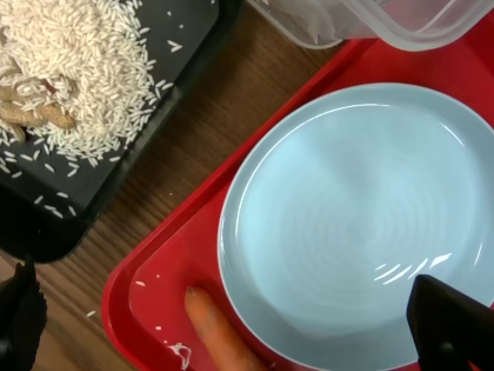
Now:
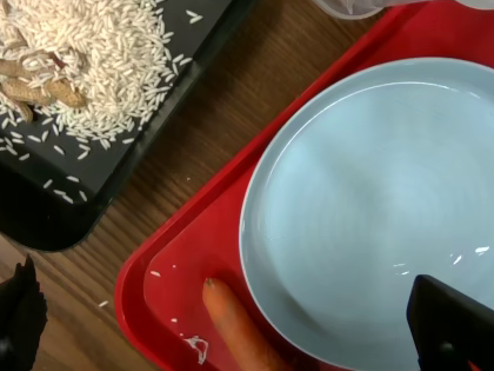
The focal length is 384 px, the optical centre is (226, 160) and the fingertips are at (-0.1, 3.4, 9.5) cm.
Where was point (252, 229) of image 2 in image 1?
[230, 240]
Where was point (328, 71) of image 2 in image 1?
[297, 94]
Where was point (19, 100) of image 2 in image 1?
[12, 122]
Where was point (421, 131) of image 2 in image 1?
[384, 147]
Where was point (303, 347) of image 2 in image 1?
[281, 352]
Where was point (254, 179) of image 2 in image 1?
[231, 193]
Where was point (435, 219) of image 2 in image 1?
[400, 229]
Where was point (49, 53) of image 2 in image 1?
[42, 80]
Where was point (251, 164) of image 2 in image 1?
[228, 179]
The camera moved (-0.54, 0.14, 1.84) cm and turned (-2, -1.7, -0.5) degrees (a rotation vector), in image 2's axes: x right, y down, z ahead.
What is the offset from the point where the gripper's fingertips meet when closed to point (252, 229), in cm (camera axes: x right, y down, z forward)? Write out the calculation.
Match in image 1: (230, 240)
Lens distortion: small
Without the rotation = (230, 240) rotated by (2, 1.7, 0.5) degrees = (241, 226)
Disparity in x = 241 - 252 = -11 px
Pixels from centre = 241 - 226 = 15 px
Depth = (focal length * move right - pixels from centre * move ahead) / disparity = (384 * (-0.54) - 15 * 1.84) / (-11) = (-207.36 - 27.6) / (-11) = -234.96 / (-11) = 21.4 cm
Right of the camera = (x - centre x) * depth / focal length = (252 - 226) * 21.4 / 384 = 1.4 cm
Down from the camera = (y - centre y) * depth / focal length = (229 - 160) * 21.4 / 384 = 3.8 cm
Offset = (right, down, depth) - fingertips = (1.4, 3.8, 21.4) - (-0.1, 3.4, 9.5) = (1.5, 0.4, 11.9) cm
Between the fingers? no
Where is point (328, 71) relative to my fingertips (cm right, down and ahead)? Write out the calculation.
Match in image 1: (297, 94)
Lens distortion: small
Without the rotation = (297, 94) rotated by (2, 1.7, 0.5) degrees = (310, 80)
Disparity in x = 310 - 328 = -18 px
Pixels from centre = 310 - 226 = 84 px
Depth = (focal length * move right - pixels from centre * move ahead) / disparity = (384 * (-0.54) - 84 * 1.84) / (-18) = (-207.36 - 154.56) / (-18) = -361.92 / (-18) = 20.1 cm
Right of the camera = (x - centre x) * depth / focal length = (328 - 226) * 20.1 / 384 = 5.3 cm
Down from the camera = (y - centre y) * depth / focal length = (71 - 160) * 20.1 / 384 = -4.7 cm
Offset = (right, down, depth) - fingertips = (5.3, -4.7, 20.1) - (-0.1, 3.4, 9.5) = (5.4, -8.1, 10.6) cm
Between the fingers? no
